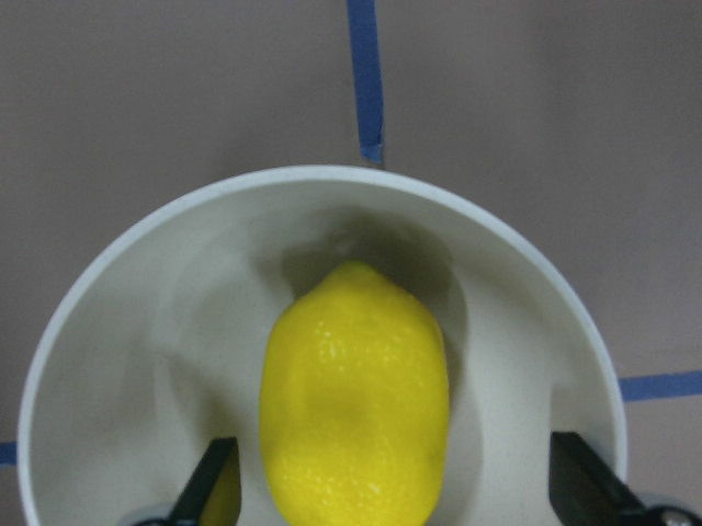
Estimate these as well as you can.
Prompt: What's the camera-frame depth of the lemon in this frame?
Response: 13.7 centimeters

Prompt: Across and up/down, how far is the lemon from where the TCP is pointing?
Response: 1.1 centimeters to the left, 1.9 centimeters up

